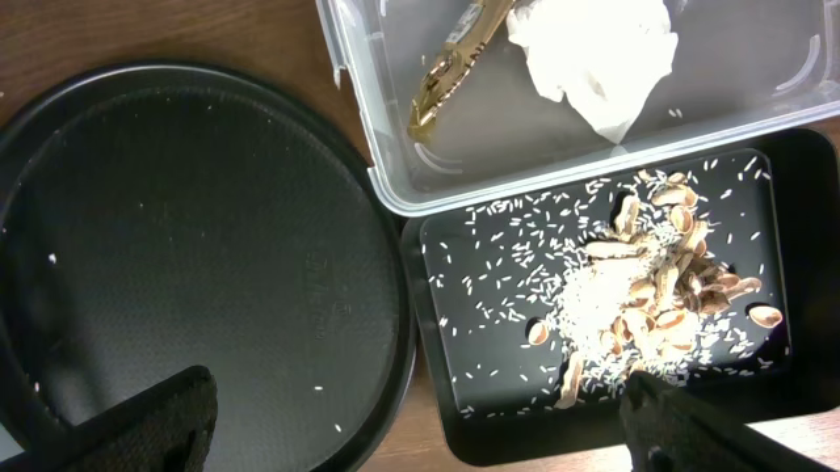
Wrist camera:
### Give me the range from the camera to the shallow black tray at (789, 392). (Unit: centimetres)
30.1 centimeters

### Should the TCP slide left or right to align with the shallow black tray at (789, 392)?
Right

### in gripper-cam coordinates, is the shallow black tray at (789, 392) an up move or a down move?
Down

